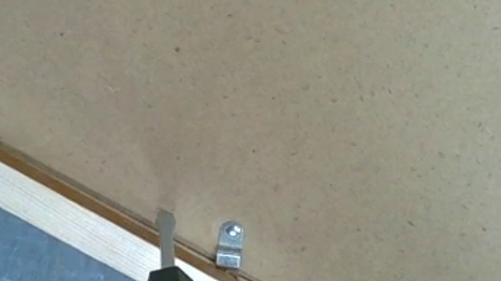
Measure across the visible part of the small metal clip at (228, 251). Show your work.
Actual size ~ 1.5 cm
Edge pixels: (227, 268), (232, 222)
Apparent size = sqrt((232 - 227)**2 + (268 - 222)**2) = 46 px
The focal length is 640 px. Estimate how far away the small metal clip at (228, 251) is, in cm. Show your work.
Depth = focal length * actual size / apparent size = 640 * 1.5 / 46 = 20.9 cm
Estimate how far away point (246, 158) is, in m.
0.195
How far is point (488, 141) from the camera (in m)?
0.180
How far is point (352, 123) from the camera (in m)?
0.185
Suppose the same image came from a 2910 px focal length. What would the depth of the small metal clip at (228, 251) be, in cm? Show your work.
Depth = focal length * actual size / apparent size = 2910 * 1.5 / 46 = 94.9 cm
